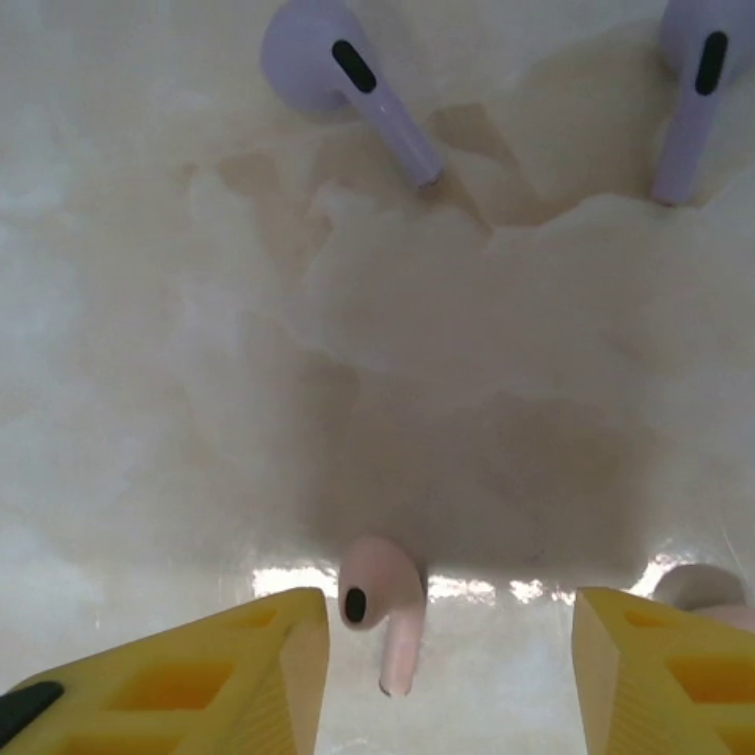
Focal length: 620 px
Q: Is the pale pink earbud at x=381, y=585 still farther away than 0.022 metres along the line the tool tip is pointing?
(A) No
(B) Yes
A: A
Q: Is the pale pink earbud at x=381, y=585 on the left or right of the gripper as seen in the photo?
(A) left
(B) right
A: A
